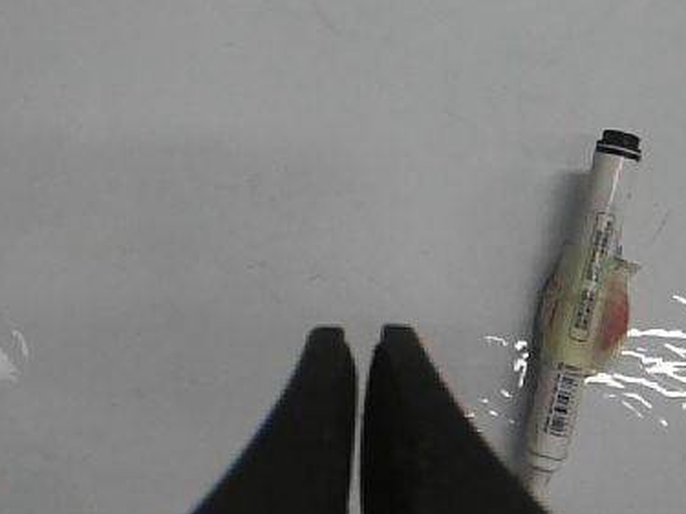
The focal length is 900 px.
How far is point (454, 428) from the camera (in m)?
0.088
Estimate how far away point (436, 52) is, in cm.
34.2
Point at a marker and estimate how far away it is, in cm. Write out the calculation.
Location: (573, 322)
Endpoints: (566, 456), (605, 131)
Span in pixels = √((605 − 566)² + (456 − 131)²) = 327 px
Actual span ≈ 11.0 cm
Depth = focal length × actual span ÷ span in pixels = 900 × 11.0 ÷ 327 = 30.3 cm
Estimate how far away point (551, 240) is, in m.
0.332
